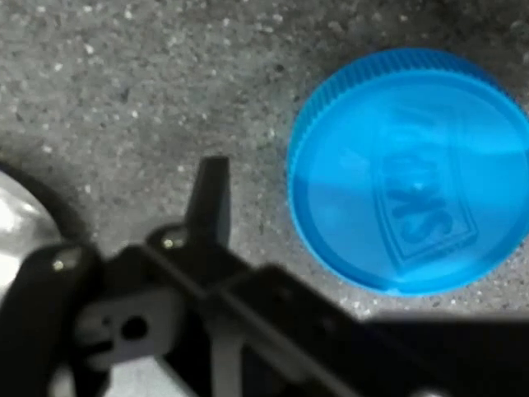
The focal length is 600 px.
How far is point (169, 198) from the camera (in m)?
0.190
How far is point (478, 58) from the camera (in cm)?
17.4
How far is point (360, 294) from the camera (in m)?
0.202
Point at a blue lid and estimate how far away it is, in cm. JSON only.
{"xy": [416, 177], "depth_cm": 16.8}
